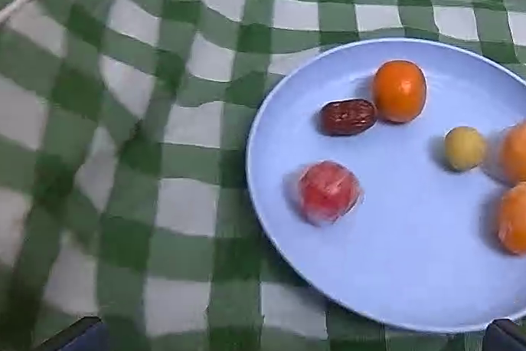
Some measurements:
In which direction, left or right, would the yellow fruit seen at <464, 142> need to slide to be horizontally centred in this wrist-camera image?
Left
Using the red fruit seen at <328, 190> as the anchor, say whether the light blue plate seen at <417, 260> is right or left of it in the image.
Right
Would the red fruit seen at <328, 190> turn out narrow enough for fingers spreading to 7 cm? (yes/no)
Yes
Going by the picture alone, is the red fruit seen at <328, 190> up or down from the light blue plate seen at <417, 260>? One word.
Up
